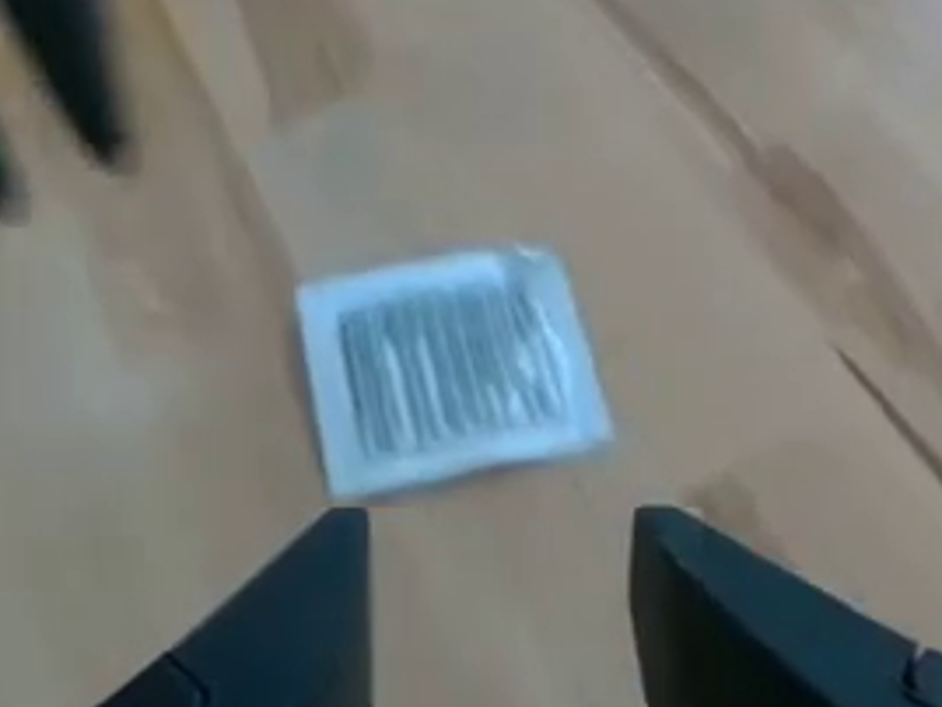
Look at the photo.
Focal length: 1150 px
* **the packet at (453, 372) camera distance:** 23.3 centimetres
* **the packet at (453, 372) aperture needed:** 5.7 centimetres
